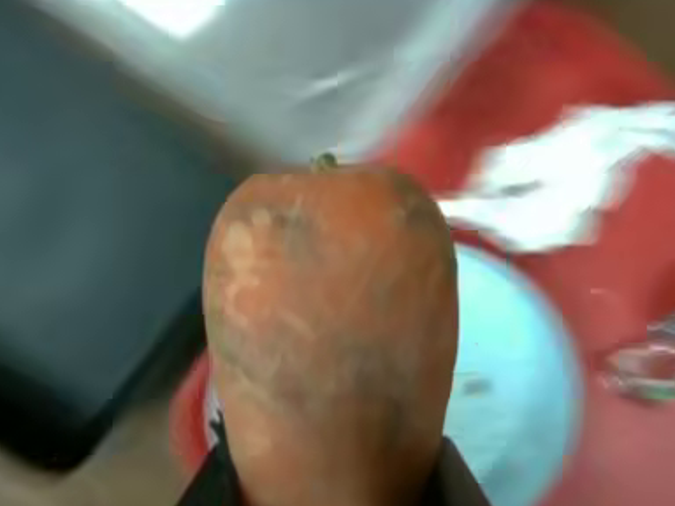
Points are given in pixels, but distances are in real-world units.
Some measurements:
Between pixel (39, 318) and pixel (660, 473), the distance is 14 inches.
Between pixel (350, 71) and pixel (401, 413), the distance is 9 inches.
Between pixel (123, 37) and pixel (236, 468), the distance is 10 inches.
